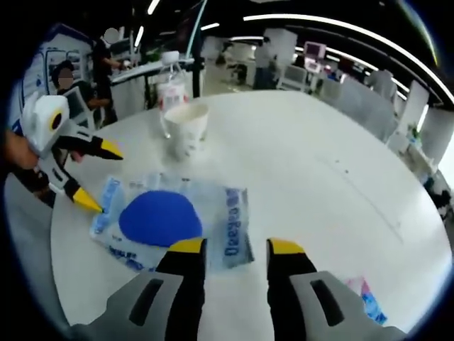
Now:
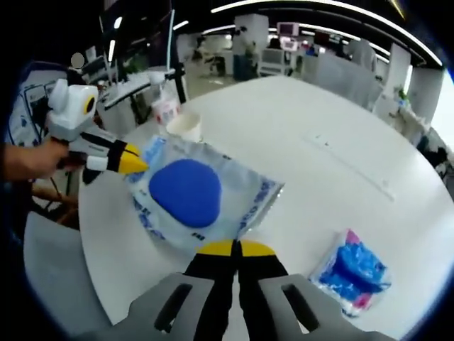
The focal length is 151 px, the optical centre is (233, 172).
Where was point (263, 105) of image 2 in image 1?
[280, 116]
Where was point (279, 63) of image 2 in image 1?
[300, 82]
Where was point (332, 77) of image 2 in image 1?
[352, 103]
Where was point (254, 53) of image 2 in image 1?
[277, 67]
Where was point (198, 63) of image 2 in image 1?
[221, 67]
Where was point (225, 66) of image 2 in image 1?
[246, 75]
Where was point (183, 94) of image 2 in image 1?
[198, 90]
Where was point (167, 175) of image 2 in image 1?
moved
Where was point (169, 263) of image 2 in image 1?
hidden
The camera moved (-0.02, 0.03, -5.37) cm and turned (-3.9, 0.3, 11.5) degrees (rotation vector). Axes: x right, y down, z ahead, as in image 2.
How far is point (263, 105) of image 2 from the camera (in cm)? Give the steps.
In image 1: (280, 116)
Lens distortion: too large to triangulate
Depth ≈ 46.8 cm
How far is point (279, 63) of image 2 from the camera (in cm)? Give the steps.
In image 1: (300, 82)
Lens distortion: too large to triangulate
Depth ≈ 202.5 cm
